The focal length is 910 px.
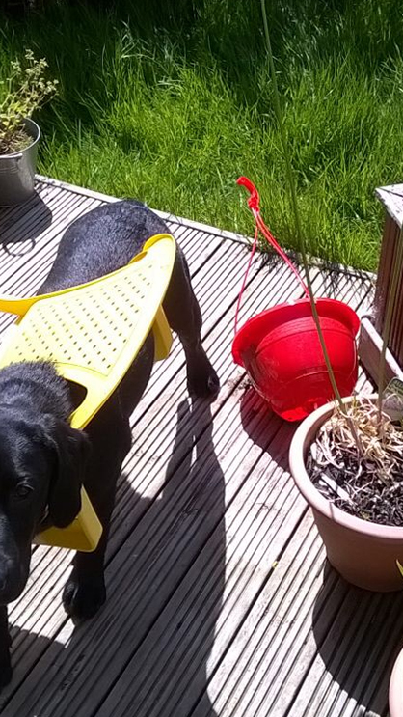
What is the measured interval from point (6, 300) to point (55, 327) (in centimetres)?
21

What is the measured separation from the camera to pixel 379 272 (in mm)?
2535

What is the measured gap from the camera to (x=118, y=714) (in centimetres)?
195

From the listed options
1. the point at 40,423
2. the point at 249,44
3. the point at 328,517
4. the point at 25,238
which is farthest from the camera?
the point at 249,44

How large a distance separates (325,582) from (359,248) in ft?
4.33

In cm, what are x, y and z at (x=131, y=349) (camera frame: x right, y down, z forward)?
(-15, -2, 189)

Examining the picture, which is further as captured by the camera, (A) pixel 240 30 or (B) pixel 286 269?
(A) pixel 240 30

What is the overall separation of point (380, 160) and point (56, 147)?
1.32 metres

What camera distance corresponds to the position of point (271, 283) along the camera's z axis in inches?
122

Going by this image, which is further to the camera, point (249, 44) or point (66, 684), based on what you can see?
point (249, 44)

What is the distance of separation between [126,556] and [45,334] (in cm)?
60

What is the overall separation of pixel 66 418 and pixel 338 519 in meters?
0.61

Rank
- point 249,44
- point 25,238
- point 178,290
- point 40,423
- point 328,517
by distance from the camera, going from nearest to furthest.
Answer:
point 40,423 < point 328,517 < point 178,290 < point 25,238 < point 249,44

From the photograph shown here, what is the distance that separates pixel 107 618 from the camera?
212 centimetres

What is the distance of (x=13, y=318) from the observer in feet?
9.74

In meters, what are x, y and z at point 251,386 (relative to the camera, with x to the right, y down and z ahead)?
(0.14, 0.08, 2.70)

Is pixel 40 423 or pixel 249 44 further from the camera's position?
pixel 249 44

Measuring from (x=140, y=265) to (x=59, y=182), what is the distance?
1628 millimetres

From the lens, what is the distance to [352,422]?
208 centimetres

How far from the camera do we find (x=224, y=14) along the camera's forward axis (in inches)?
166

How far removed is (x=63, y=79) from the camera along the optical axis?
3.94 metres

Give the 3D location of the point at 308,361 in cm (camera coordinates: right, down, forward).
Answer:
(29, 1, 246)

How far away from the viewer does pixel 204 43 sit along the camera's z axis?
407 cm
